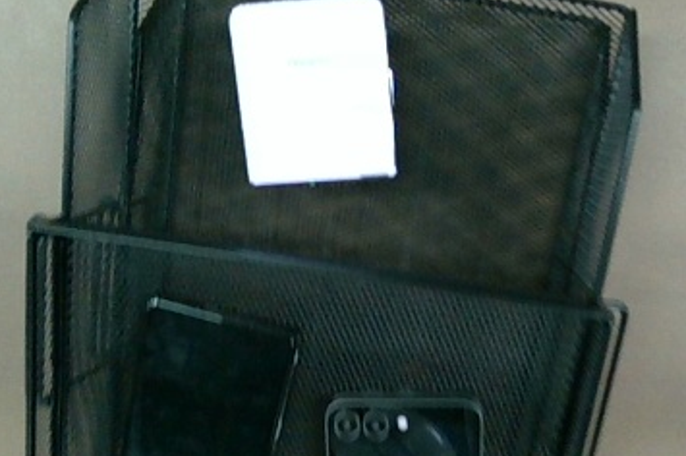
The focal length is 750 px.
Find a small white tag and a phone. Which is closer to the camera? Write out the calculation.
Small white tag: pixel (314, 70), depth ≈ 36.9 cm
Phone: pixel (213, 373), depth ≈ 46.1 cm
Compare the depths: 36.9 < 46.1
Answer: small white tag
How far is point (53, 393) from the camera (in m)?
0.35
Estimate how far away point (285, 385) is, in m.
0.47
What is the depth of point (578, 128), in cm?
43.7
